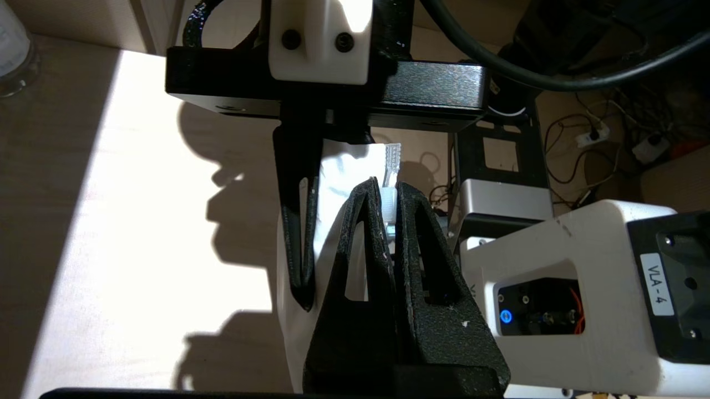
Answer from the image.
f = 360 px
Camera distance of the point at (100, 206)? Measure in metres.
Approximately 0.247 metres.
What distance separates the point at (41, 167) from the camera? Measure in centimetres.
It's 24.6 centimetres away.
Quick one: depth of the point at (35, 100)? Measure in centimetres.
Looks like 25.9 centimetres.
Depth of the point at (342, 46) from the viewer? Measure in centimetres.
12.0 centimetres, roughly.
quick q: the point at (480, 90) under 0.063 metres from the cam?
No
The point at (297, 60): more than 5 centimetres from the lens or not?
Yes
